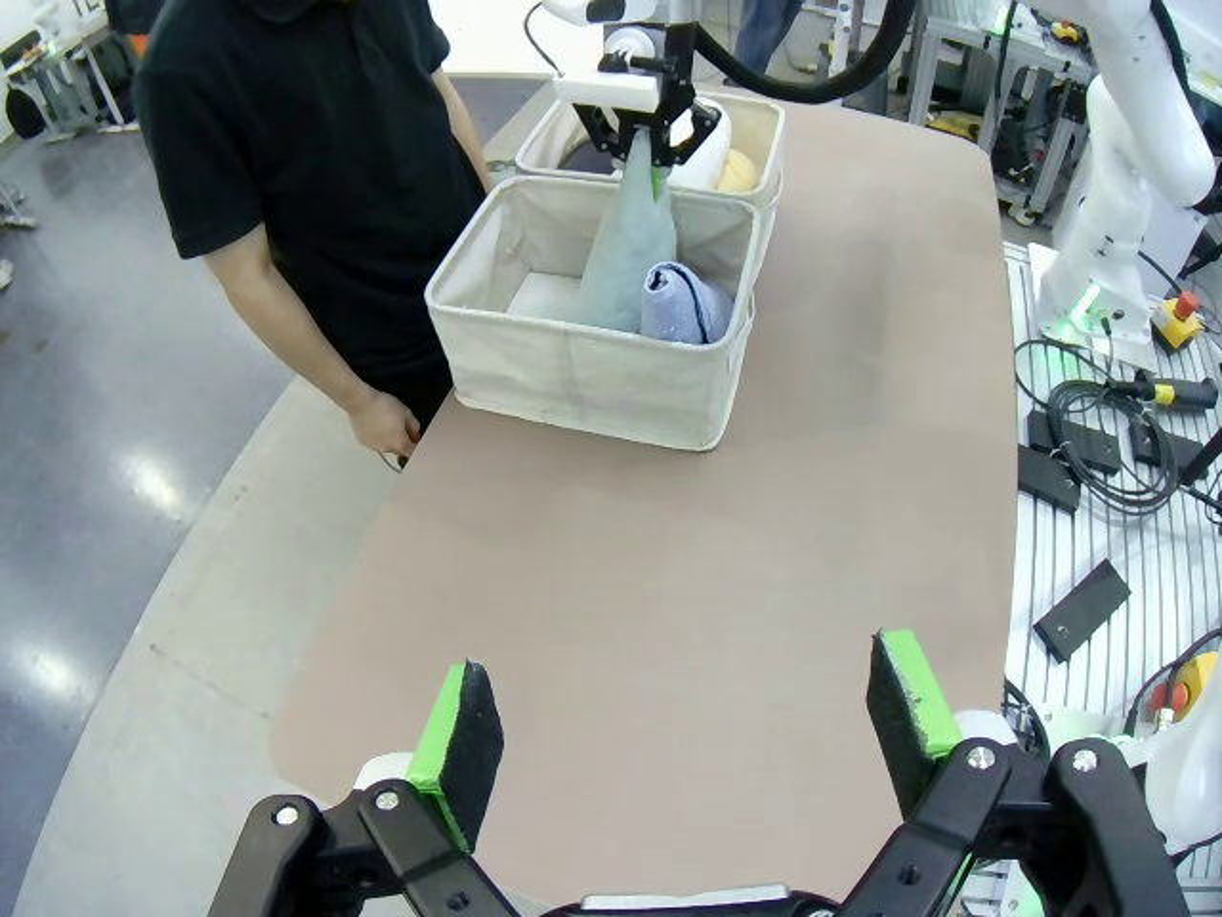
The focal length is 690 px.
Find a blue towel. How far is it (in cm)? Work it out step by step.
Location: (684, 310)
Endpoints: (682, 340), (692, 272)
Span in pixels = √((692 − 682)² + (340 − 272)²) = 69 px
True span ≈ 5.7 cm
Depth = focal length × true span ÷ span in pixels = 690 × 5.7 ÷ 69 = 57.0 cm
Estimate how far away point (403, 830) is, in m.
0.083
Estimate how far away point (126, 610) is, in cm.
153.8
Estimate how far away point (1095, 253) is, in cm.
81.6
